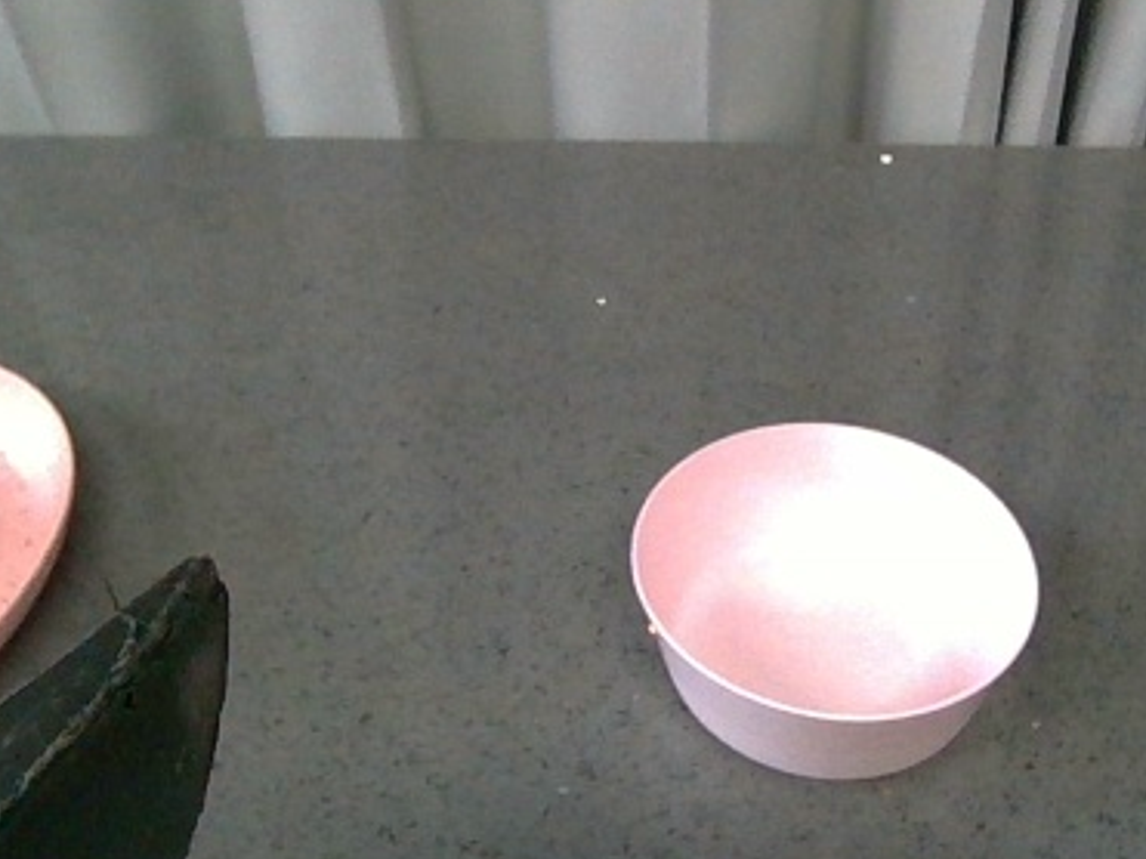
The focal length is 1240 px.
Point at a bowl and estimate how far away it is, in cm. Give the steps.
Location: (835, 594)
Edge pixels: (674, 466), (972, 712)
Size in the image = sqrt((972 - 674)^2 + (712 - 466)^2) = 386 px
Actual size ≈ 12.5 cm
Depth = focal length * actual size / size in the image = 1240 * 12.5 / 386 = 40.2 cm
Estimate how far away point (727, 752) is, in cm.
37.0
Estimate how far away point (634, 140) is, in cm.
73.6
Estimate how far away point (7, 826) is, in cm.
7.0
